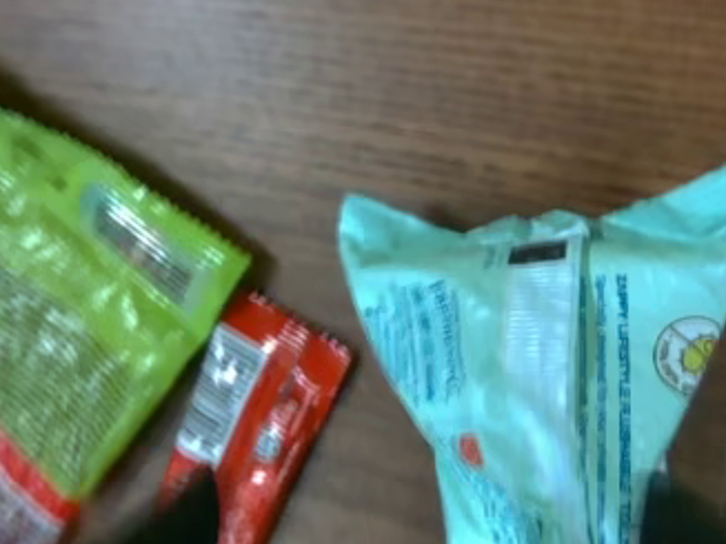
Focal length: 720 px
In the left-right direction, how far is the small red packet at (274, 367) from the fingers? 3.8 cm to the left
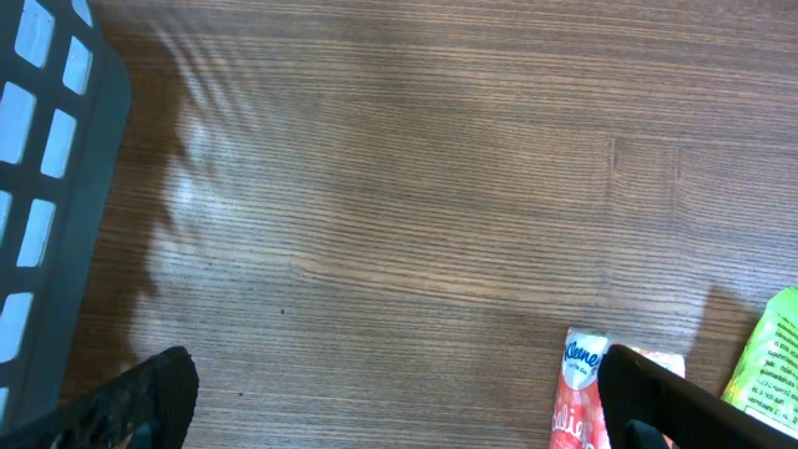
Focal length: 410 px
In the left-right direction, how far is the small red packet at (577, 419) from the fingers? 7.8 cm to the right
